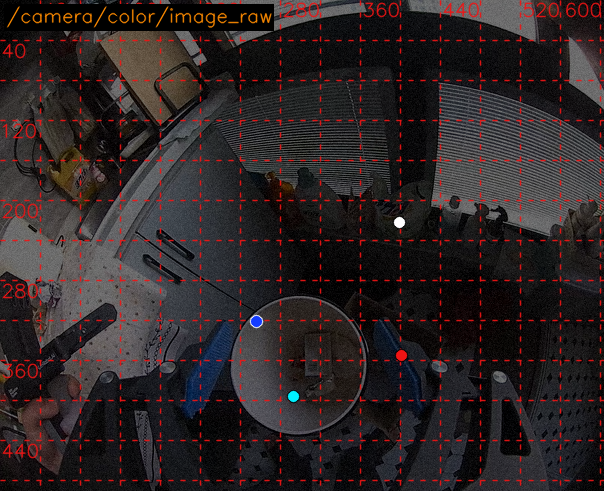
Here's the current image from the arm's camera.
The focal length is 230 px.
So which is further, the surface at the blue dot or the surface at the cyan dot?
surface at the cyan dot
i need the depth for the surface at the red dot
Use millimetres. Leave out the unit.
83
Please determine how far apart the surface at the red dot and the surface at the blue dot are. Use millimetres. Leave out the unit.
355
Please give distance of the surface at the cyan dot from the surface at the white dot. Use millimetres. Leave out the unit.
531
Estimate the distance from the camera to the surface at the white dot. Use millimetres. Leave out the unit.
608
